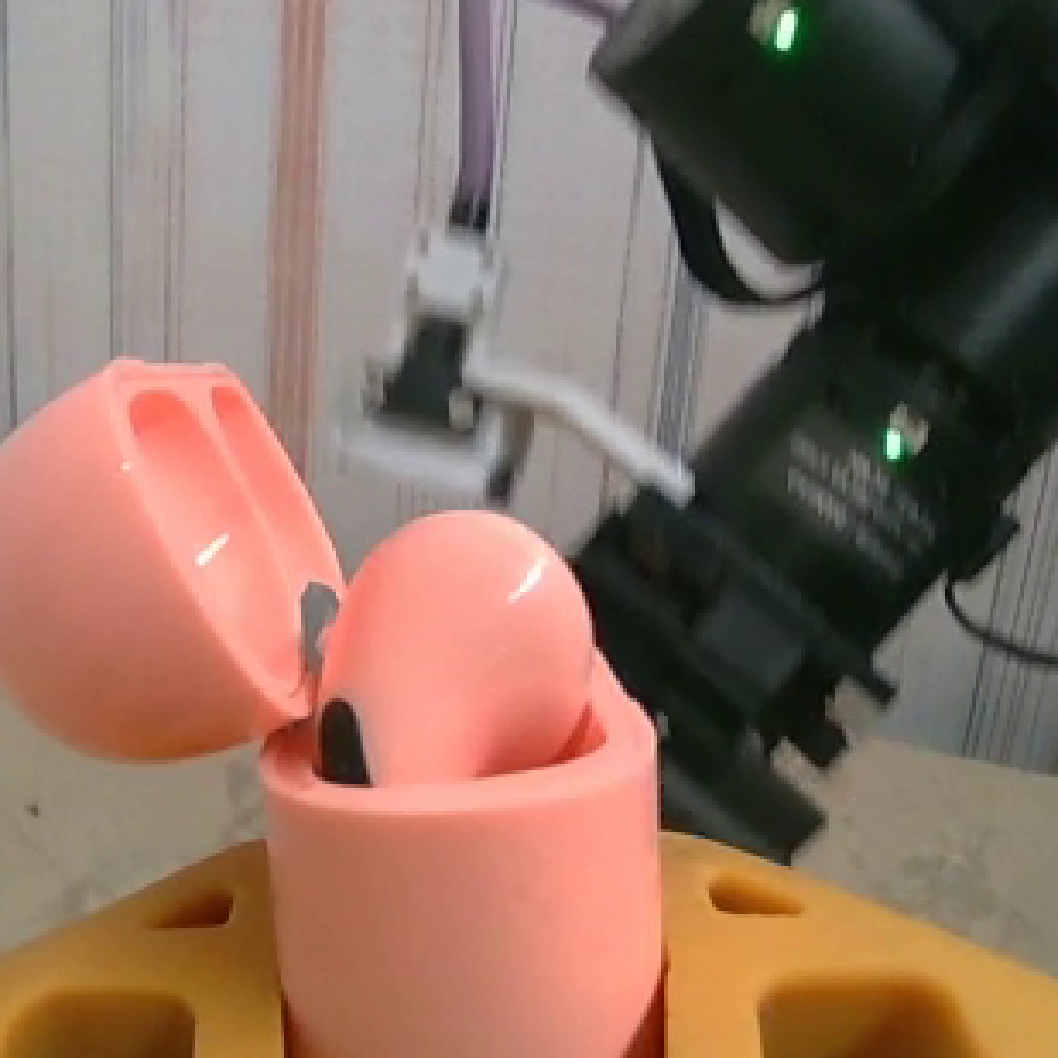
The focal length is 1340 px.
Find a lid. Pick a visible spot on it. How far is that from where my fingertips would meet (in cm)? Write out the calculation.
Where the fingertips would meet: pixel (470, 906), depth ≈ 9.4 cm
Lid: pixel (142, 539), depth ≈ 7.4 cm
Forward = object depth − fingertip depth = 7.4 − 9.4 = -2.0 cm
Right of the fingertips ≈ -1.8 cm
Down from the fingertips ≈ -2.8 cm
Total distance = √(forward² + right² + down²) = √((-2.0)² + (-1.8)² + (-2.8)²) = 3.9 cm
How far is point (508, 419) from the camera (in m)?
0.28
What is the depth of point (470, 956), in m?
0.06
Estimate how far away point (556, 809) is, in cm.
6.2
